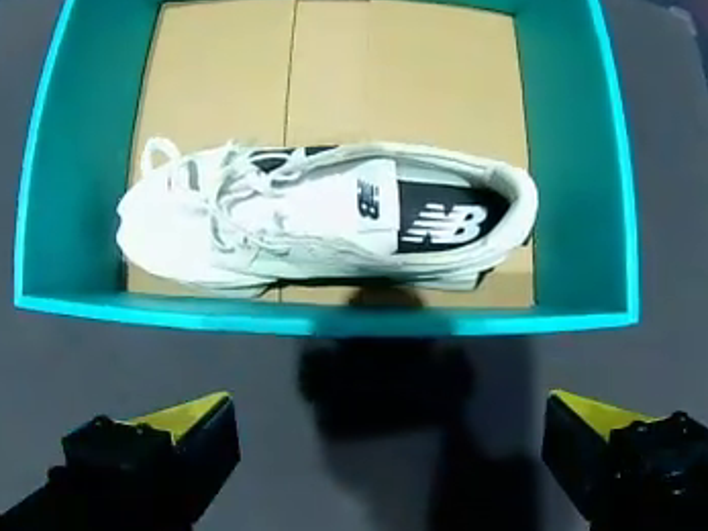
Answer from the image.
Prompt: Confirm or deny: the white sneaker @ (233,219) is wider than 4 in. Reply YES or NO.
Response: NO.

Prompt: Measure the straight-line distance from the tongue @ (347,203) to the white sneaker @ (233,219). Reply in plain English.
Response: Estimated: 2.9 in.

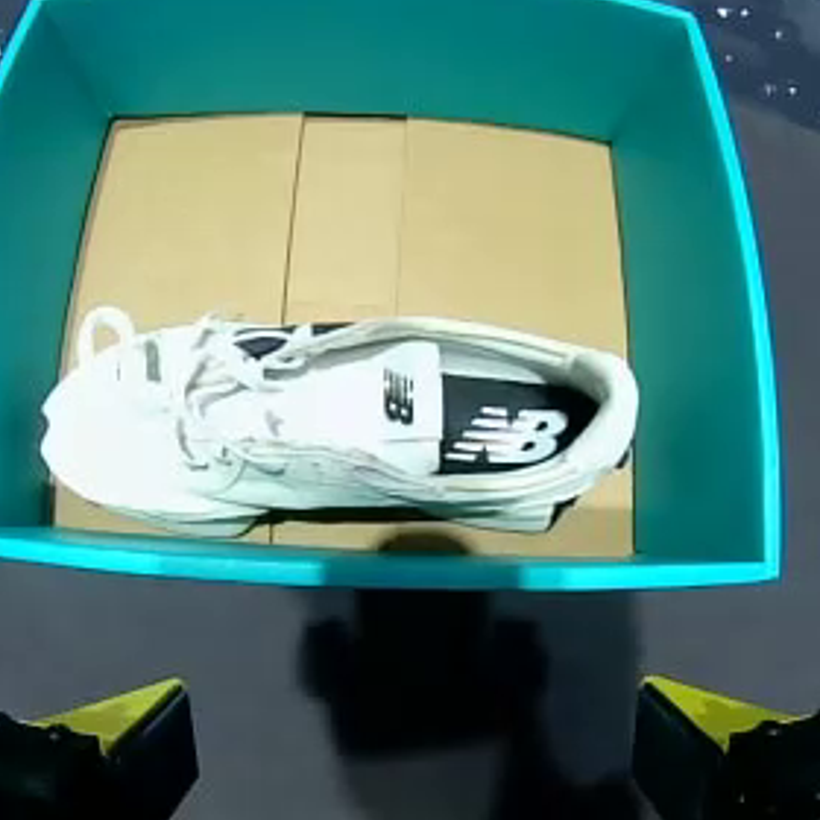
Prompt: Measure the straight-line distance from the white sneaker @ (209,426) to the teal shoebox @ (267,36). Reply in plain English.
Response: Estimated: 9.2 in.

